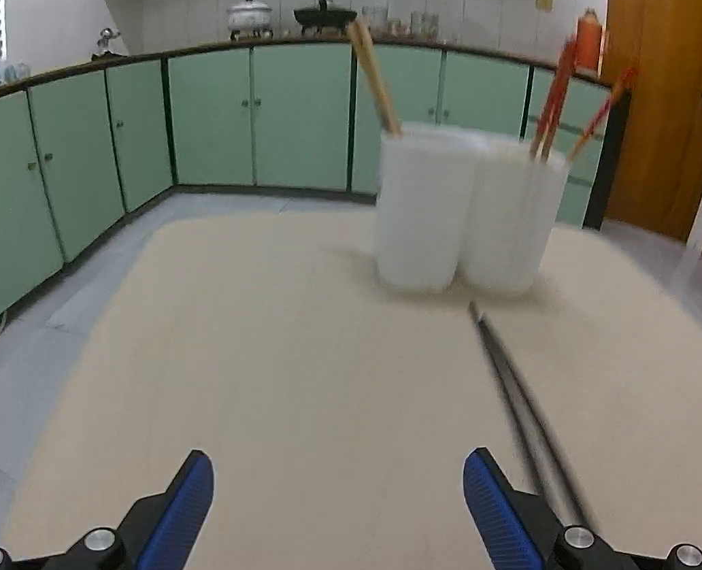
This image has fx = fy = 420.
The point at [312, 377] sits 24.7 centimeters from the camera.
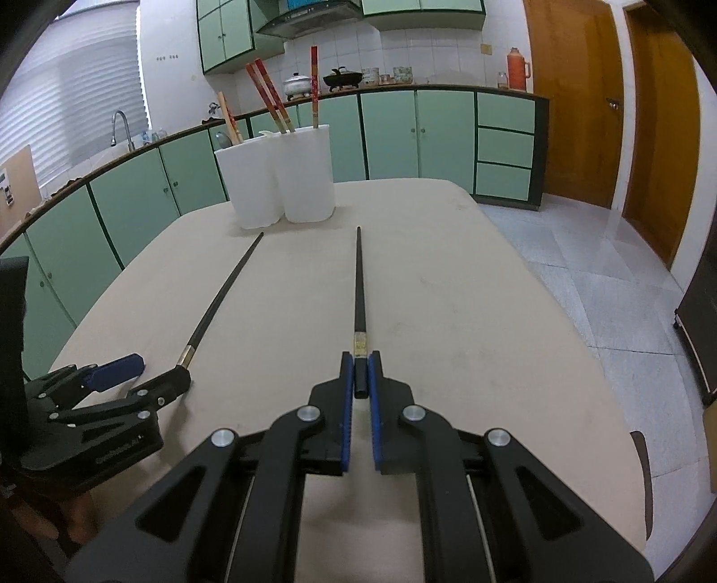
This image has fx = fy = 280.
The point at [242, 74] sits 189.4 centimeters from the camera.
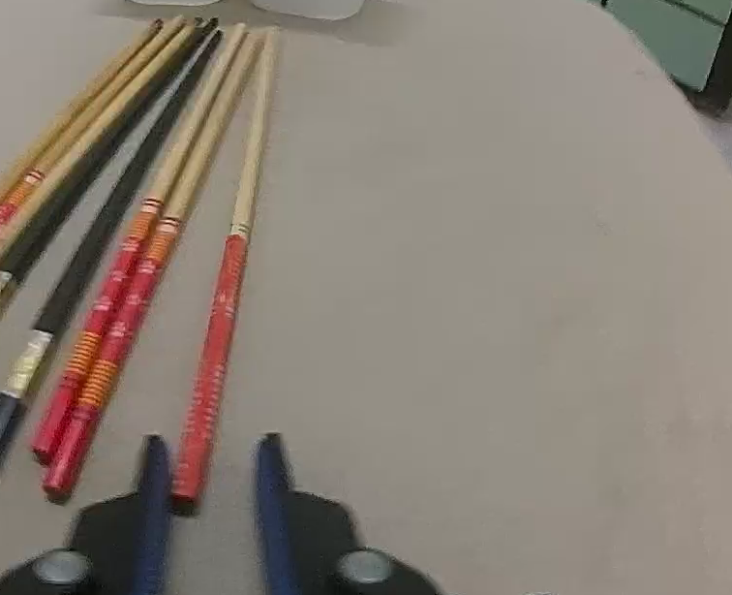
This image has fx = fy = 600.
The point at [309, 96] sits 23.6 centimeters from the camera.
